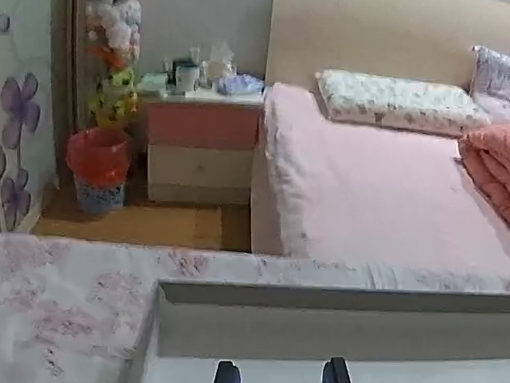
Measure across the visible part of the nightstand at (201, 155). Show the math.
Real size ~ 45.8 cm
Endpoints: (200, 203), (204, 90)
Apparent size = sqrt((204 - 200)**2 + (203 - 90)**2) = 113 px
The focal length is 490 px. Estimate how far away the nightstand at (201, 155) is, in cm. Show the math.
Depth = focal length * real size / apparent size = 490 * 45.8 / 113 = 198.6 cm
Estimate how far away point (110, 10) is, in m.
1.68
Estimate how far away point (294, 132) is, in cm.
156.0
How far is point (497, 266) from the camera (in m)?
1.01
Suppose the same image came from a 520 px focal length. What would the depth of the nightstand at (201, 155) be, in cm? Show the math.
Depth = focal length * real size / apparent size = 520 * 45.8 / 113 = 210.8 cm
